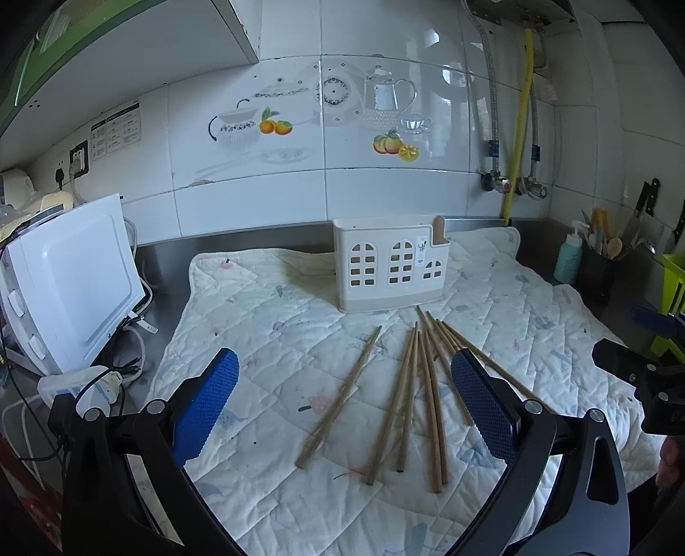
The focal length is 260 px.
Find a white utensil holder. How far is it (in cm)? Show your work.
Position in the image: (391, 261)
Edges: (390, 216), (395, 308)
Apparent size = sqrt((395 - 390)**2 + (308 - 216)**2) = 92 px
Real size ~ 15.4 cm
Depth = focal length * real size / apparent size = 260 * 15.4 / 92 = 43.5 cm
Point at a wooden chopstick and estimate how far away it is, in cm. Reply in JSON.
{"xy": [326, 423], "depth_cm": 24.2}
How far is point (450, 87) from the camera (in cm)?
43.9
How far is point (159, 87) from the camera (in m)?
0.344
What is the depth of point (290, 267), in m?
0.530
